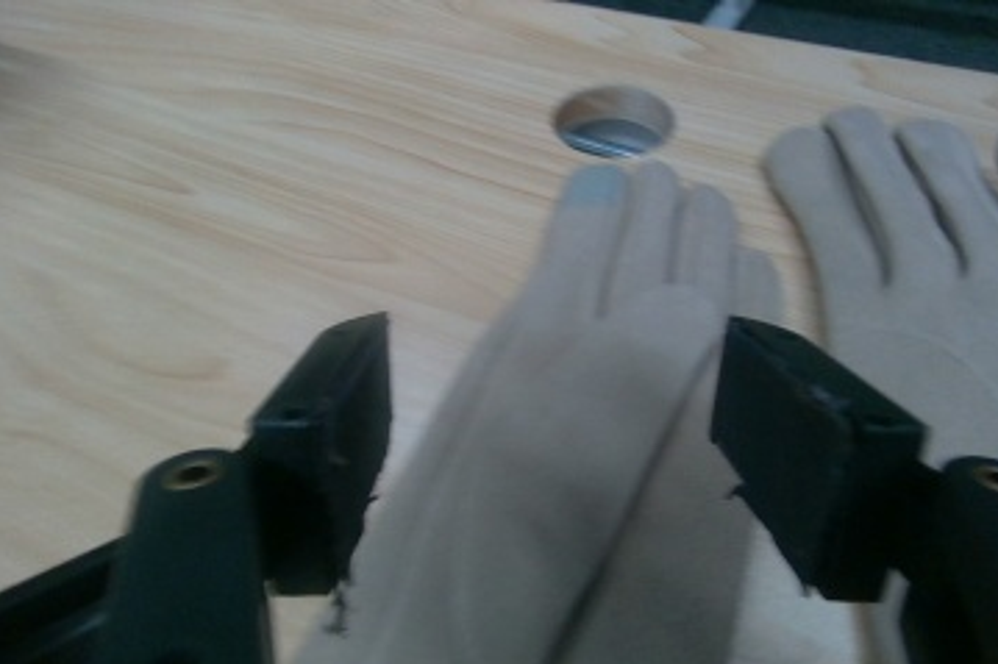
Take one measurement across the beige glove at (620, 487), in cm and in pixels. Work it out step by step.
Actual size ≈ 8.5 cm
Edges: (449, 396), (743, 553)
Size in pixels = √((743 - 449)² + (553 - 396)²) = 333 px
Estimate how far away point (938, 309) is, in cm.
16.1
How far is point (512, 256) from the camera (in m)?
0.21
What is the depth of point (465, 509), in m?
0.15
